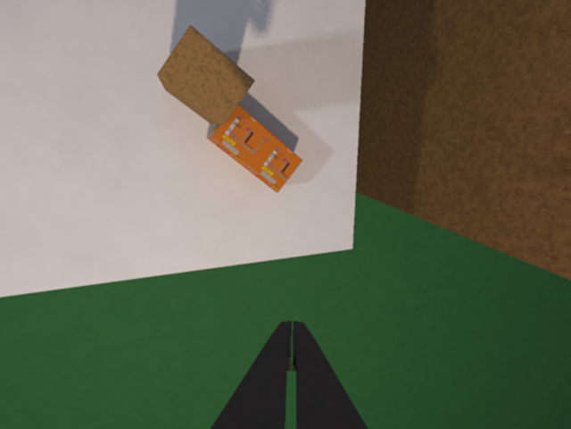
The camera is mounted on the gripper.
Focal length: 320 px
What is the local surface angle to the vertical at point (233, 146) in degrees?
90
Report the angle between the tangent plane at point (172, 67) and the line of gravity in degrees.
90
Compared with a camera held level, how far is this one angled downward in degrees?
67
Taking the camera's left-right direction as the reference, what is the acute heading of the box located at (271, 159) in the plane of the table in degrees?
40
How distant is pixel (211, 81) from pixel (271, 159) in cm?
17
